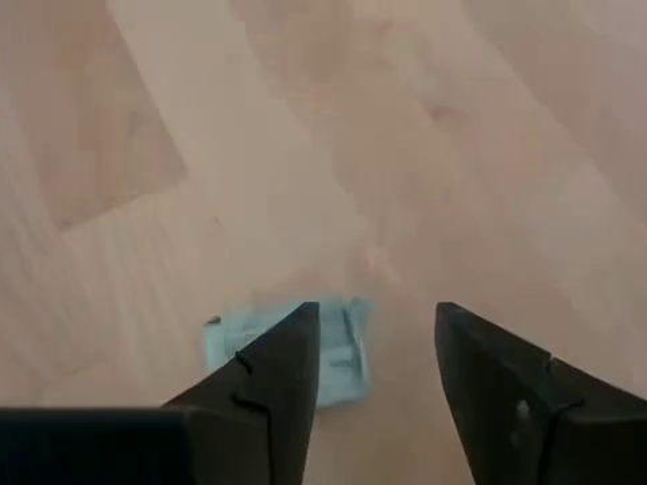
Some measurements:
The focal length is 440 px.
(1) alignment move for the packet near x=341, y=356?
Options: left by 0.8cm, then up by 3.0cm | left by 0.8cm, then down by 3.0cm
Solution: left by 0.8cm, then down by 3.0cm
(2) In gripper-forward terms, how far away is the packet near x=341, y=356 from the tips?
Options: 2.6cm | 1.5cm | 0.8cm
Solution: 2.6cm
